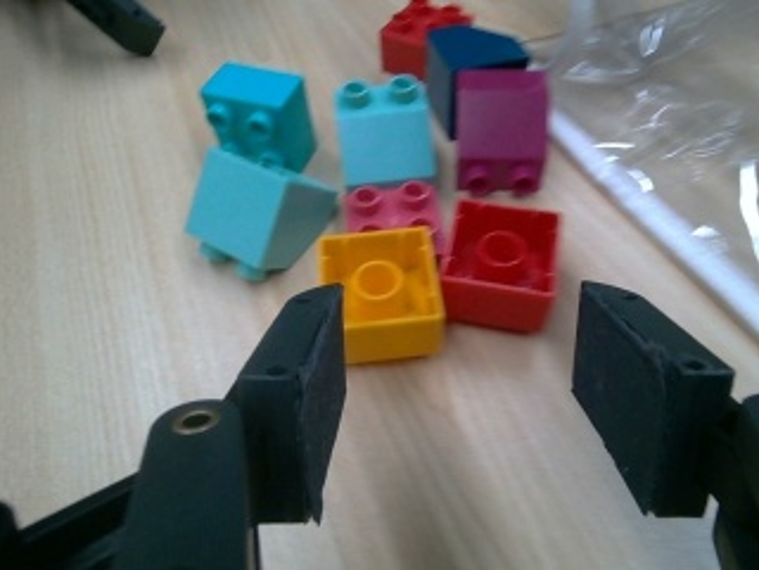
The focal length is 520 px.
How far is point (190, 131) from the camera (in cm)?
21.3
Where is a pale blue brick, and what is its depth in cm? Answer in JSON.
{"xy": [385, 131], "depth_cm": 17.5}
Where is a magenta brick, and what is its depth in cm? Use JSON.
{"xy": [501, 117], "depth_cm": 17.5}
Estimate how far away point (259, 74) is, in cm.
18.1
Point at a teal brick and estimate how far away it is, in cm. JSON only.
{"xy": [257, 110], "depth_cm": 17.4}
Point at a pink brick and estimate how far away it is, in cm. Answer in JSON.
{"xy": [392, 207], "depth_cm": 17.4}
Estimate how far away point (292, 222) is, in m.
0.162
